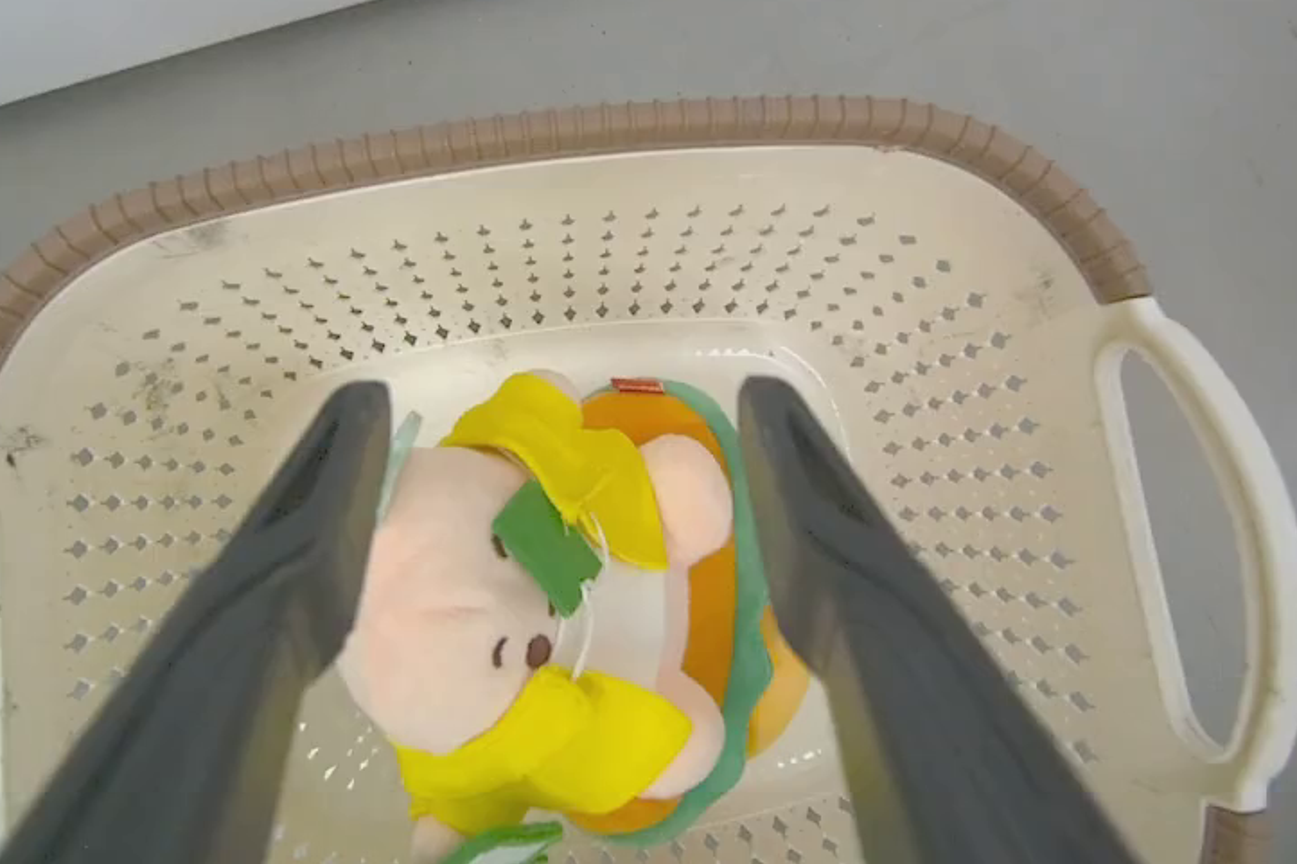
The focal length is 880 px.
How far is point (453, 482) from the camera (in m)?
0.22
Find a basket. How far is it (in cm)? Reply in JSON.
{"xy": [834, 243], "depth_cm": 26.9}
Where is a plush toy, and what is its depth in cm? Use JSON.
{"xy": [507, 665], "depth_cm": 20.7}
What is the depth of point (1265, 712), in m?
0.18
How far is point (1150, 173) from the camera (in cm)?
38.0
